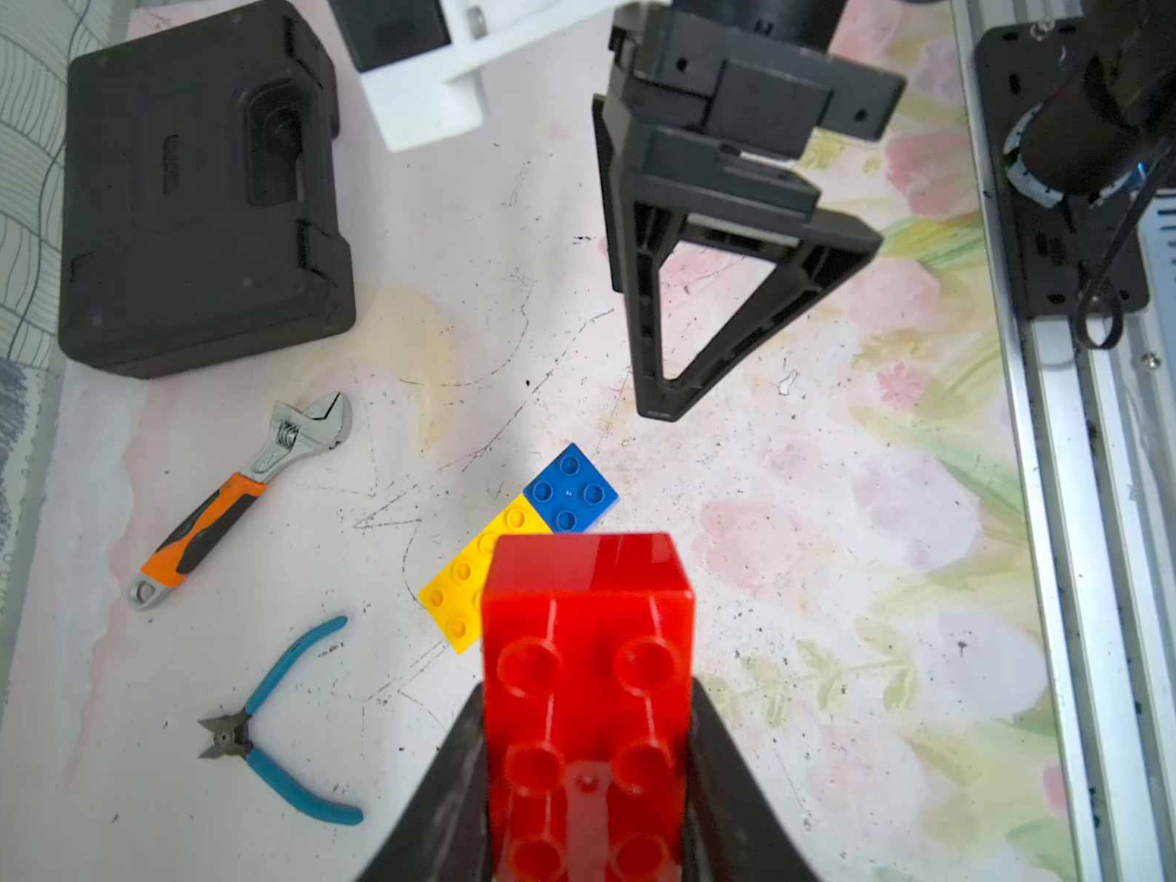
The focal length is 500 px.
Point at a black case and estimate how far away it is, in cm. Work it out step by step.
Location: (206, 255)
Endpoints: (63, 201), (332, 177)
Size in the image = sqrt((332 - 63)^2 + (201 - 177)^2) = 270 px
Actual size: about 18.8 cm
Distance = focal length * actual size / size in the image = 500 * 18.8 / 270 = 34.8 cm
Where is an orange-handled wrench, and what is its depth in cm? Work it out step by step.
Location: (309, 430)
Endpoints: (140, 571), (341, 393)
Size in the image = sqrt((341 - 140)^2 + (571 - 393)^2) = 268 px
Actual size: about 18.3 cm
Distance = focal length * actual size / size in the image = 500 * 18.3 / 268 = 34.1 cm
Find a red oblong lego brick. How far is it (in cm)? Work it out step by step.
Location: (589, 601)
Endpoints: (485, 708), (689, 708)
Size in the image = 689 - 485 = 204 px
Actual size: about 3.1 cm
Distance = focal length * actual size / size in the image = 500 * 3.1 / 204 = 7.6 cm
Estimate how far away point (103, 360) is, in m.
0.341
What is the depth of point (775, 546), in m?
0.316
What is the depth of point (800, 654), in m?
0.304
